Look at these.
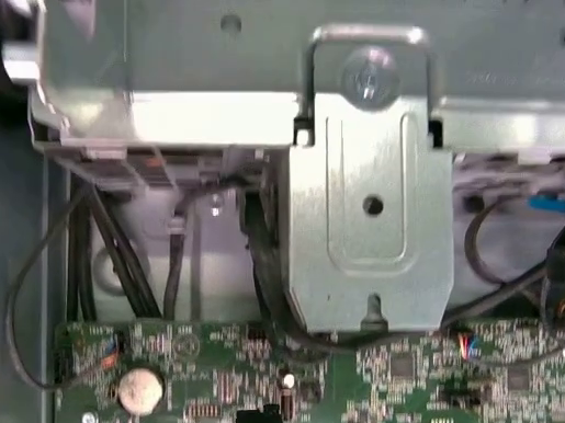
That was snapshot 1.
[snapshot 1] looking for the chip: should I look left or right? right
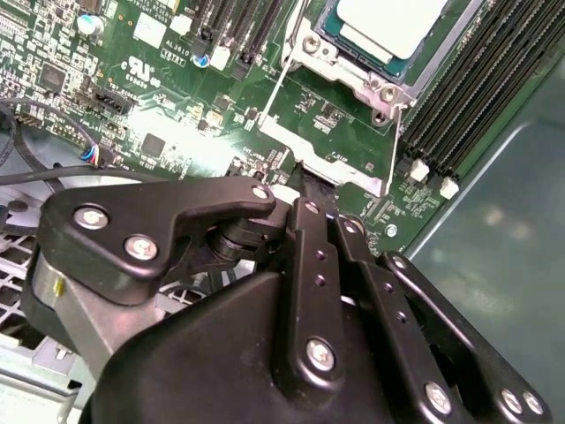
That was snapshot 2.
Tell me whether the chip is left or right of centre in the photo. left
